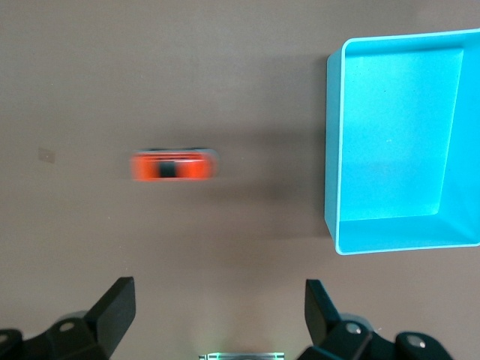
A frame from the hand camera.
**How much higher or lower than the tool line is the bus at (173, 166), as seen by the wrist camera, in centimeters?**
4.6 cm up.

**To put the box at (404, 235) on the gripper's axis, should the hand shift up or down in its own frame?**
Down.

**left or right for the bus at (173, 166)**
Left.

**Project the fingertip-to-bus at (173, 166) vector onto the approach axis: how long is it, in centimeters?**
Roughly 34.4 cm.

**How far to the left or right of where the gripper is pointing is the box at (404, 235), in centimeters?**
29.1 cm right.

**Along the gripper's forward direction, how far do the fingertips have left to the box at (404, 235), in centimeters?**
Roughly 31.8 cm.

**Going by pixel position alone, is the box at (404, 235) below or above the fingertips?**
Above.

